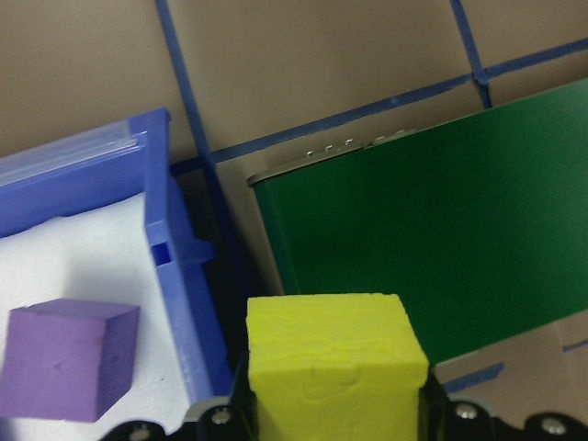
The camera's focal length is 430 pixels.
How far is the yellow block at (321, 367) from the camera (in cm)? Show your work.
True span ≈ 5.2 cm
Opposite edges: (249, 367), (426, 367)
Span in the image = 426 − 249 = 177 px
Distance = focal length × true span / span in the image = 430 × 5.2 / 177 = 12.6 cm
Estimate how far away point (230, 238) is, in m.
0.346
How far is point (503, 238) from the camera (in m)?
0.279
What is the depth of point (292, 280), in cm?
27.7
